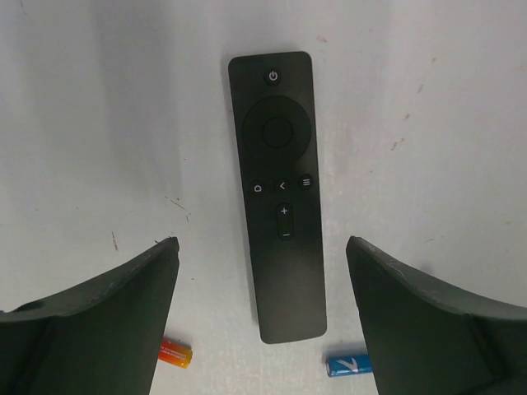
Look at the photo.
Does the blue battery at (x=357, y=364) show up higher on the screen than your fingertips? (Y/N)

N.

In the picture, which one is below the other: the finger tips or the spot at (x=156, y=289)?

In the picture, the spot at (x=156, y=289) is below the finger tips.

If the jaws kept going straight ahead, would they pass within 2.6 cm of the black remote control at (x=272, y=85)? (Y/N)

N

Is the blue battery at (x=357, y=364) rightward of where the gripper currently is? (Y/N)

Y

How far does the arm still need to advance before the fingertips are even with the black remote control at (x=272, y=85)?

I'd say 5.0 cm.

